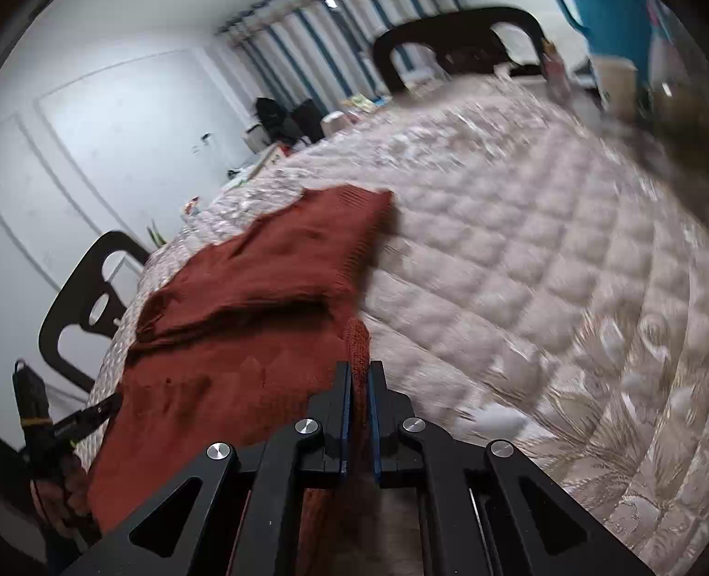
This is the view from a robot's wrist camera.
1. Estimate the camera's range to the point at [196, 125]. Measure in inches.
79.9 in
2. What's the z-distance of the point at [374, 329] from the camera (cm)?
15.1 cm
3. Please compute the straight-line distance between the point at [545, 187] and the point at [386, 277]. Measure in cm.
13.0 cm
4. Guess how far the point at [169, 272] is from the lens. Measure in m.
0.400 m
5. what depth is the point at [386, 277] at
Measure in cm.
17.3 cm
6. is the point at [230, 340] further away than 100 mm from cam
yes
